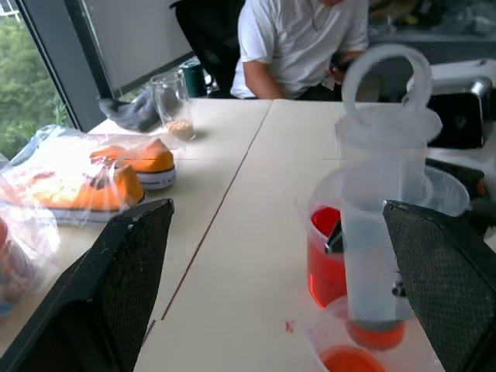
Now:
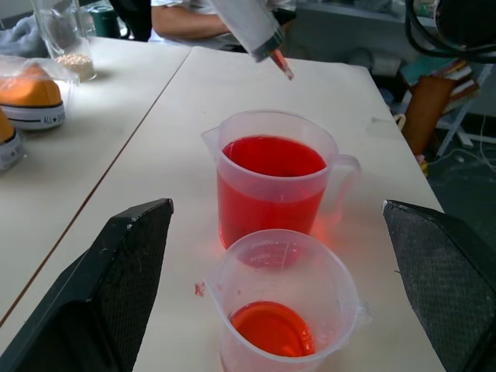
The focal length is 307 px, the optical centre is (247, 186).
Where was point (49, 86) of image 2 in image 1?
[167, 155]
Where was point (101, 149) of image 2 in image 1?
[204, 203]
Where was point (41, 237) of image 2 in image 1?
[168, 280]
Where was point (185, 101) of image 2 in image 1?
[270, 155]
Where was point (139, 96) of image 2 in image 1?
[230, 152]
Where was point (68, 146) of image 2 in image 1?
[180, 201]
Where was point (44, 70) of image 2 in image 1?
[163, 143]
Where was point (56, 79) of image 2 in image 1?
[171, 149]
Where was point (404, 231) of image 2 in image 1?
on the gripper
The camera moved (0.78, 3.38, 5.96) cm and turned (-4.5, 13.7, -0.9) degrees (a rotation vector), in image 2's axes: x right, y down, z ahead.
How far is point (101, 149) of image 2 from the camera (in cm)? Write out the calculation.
Match in image 1: (204, 203)
Lens distortion: small
Without the rotation = (204, 203) rotated by (4.5, -13.7, 0.9) degrees = (125, 178)
Parallax in y = 178 - 149 = 29 px
Pixels from centre = 178 - 186 = -8 px
Depth = (focal length * move down - pixels from centre * move ahead) / parallax = (307 * 3.38 - (-8) * 5.96) / 29 = (1037.66 - (-47.68)) / 29 = 1085.34 / 29 = 37.4 cm
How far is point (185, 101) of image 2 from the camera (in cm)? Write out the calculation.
Match in image 1: (270, 155)
Lens distortion: small
Without the rotation = (270, 155) rotated by (4.5, -13.7, 0.9) degrees = (197, 130)
Parallax in y = 130 - 101 = 29 px
Pixels from centre = 130 - 186 = -56 px
Depth = (focal length * move down - pixels from centre * move ahead) / parallax = (307 * 3.38 - (-56) * 5.96) / 29 = (1037.66 - (-333.76)) / 29 = 1371.42 / 29 = 47.3 cm
